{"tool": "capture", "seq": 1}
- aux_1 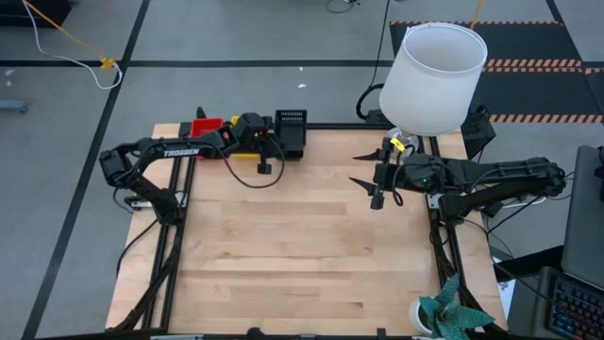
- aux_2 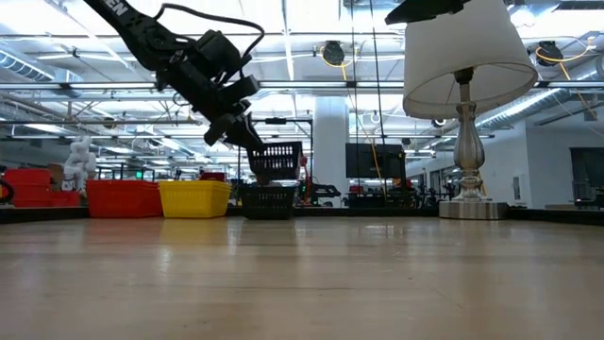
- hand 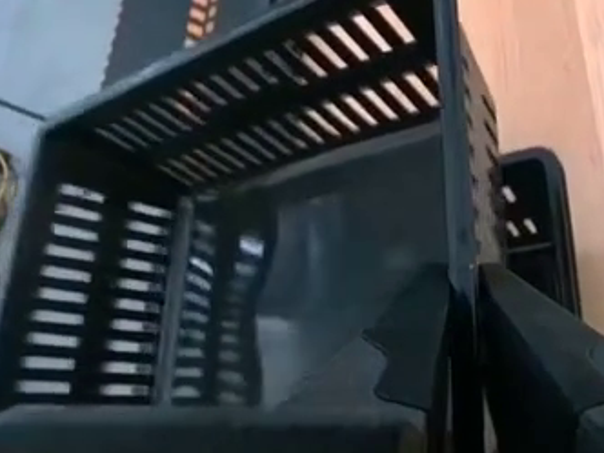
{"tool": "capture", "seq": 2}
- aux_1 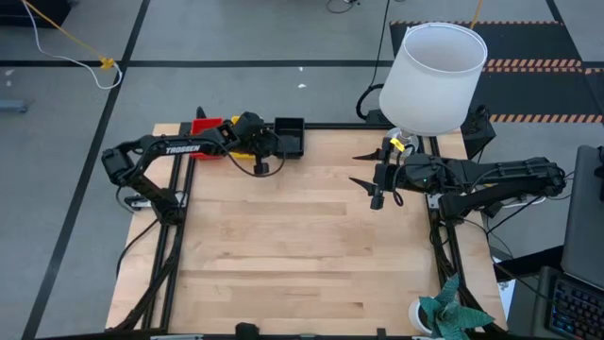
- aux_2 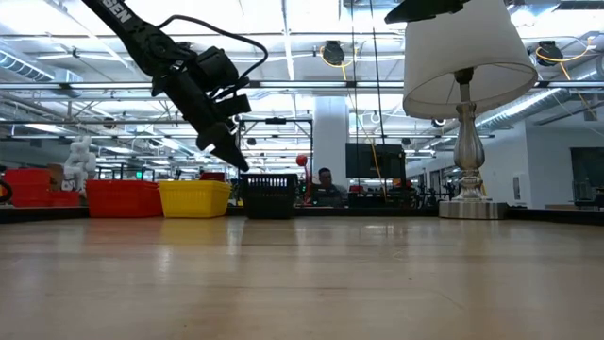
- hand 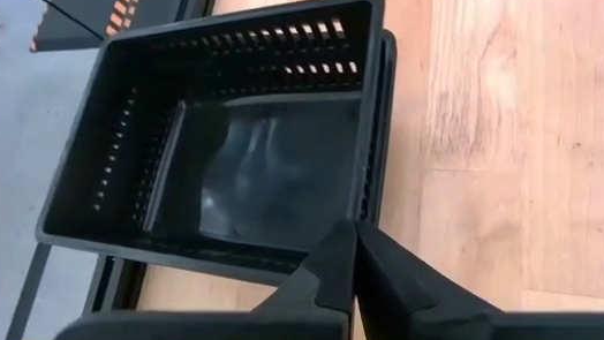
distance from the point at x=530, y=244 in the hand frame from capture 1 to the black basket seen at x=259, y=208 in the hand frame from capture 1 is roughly 9.3 centimeters
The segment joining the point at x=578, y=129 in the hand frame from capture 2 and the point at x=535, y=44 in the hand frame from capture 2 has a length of 5.4 centimeters.
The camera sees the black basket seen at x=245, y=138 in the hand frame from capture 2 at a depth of 22.0 centimeters.
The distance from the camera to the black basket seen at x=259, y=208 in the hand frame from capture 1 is 21.0 centimeters.
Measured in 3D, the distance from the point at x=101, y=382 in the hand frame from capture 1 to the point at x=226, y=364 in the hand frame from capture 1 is 4.2 centimeters.
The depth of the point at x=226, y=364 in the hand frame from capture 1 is 20.4 centimeters.
